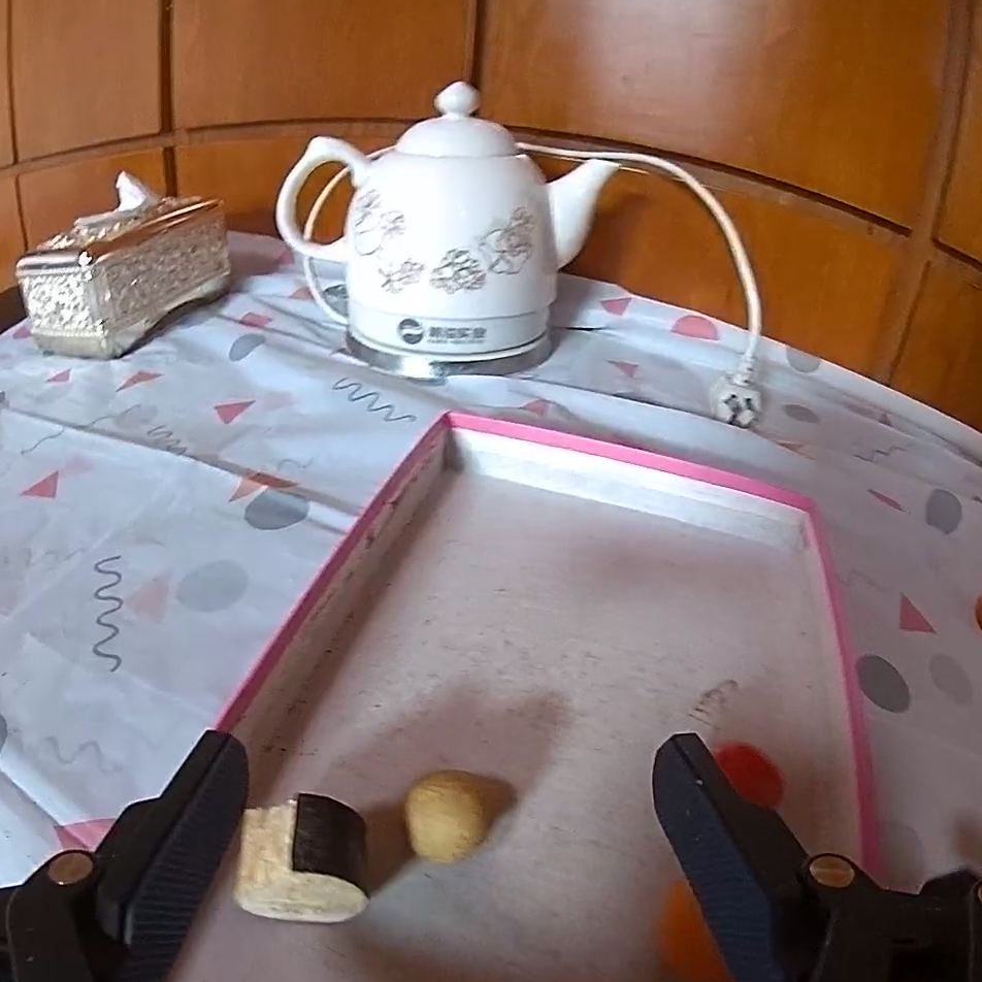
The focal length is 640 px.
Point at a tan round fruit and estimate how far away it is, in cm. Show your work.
Pixel: (446, 813)
Opposite edges: (405, 823), (485, 809)
Size in the image = sqrt((485 - 405)^2 + (823 - 809)^2) = 81 px
Real size: about 2.1 cm
Depth = focal length * real size / size in the image = 640 * 2.1 / 81 = 16.6 cm
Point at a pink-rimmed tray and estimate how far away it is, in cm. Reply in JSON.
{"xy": [340, 568], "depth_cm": 22.8}
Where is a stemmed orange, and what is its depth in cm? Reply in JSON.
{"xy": [691, 942], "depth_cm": 13.2}
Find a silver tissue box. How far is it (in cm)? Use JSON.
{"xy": [124, 280], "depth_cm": 42.2}
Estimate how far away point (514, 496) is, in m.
0.303
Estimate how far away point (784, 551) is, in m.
0.278
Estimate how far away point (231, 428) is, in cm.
35.5
